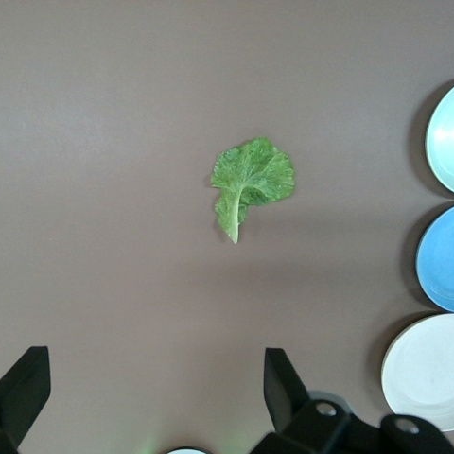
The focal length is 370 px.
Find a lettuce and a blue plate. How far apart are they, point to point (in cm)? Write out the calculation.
Lettuce: pixel (253, 174), depth ≈ 59.3 cm
Blue plate: pixel (448, 248), depth ≈ 62.0 cm
Gap across the image ≈ 36.0 cm
Depth gap = 62.0 - 59.3 = 2.7 cm
Total distance = √(gap across the image² + depth gap²) = √(36.0² + 2.7²) = 36.1 cm
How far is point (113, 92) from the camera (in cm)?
58.5
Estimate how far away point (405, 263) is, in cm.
63.5
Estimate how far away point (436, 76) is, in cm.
58.2
